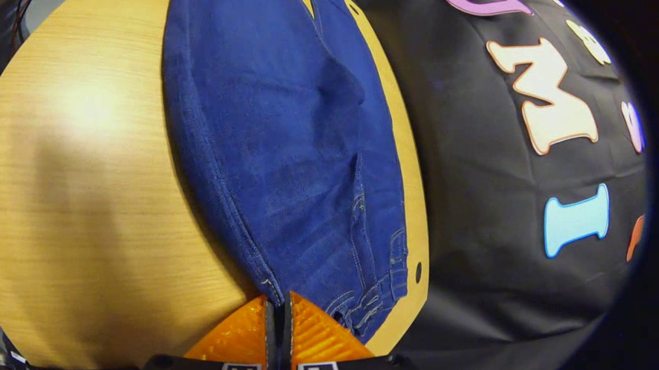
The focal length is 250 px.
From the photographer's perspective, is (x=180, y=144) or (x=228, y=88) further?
(x=228, y=88)

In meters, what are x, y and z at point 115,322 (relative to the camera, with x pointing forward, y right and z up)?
(0.058, -0.087, -0.068)

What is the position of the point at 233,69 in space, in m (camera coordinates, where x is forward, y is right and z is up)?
(0.144, -0.063, 0.093)

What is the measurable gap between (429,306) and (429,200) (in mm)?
374

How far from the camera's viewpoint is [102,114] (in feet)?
0.23

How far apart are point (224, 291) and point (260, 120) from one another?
0.418ft

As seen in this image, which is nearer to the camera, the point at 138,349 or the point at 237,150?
the point at 138,349

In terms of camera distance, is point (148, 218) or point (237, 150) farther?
point (237, 150)

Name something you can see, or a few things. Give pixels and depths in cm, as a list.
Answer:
- jeans (281, 131): 17.6 cm

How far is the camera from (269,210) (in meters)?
0.15

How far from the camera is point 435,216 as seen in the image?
626 millimetres

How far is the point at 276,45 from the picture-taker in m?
0.19

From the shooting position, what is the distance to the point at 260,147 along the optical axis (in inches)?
6.07

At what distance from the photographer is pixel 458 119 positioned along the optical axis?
1.858 feet

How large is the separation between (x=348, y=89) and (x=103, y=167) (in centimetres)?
25.1

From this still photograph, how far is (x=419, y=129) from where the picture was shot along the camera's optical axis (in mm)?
639

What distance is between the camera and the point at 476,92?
521mm

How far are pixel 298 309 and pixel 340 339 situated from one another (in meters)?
0.04
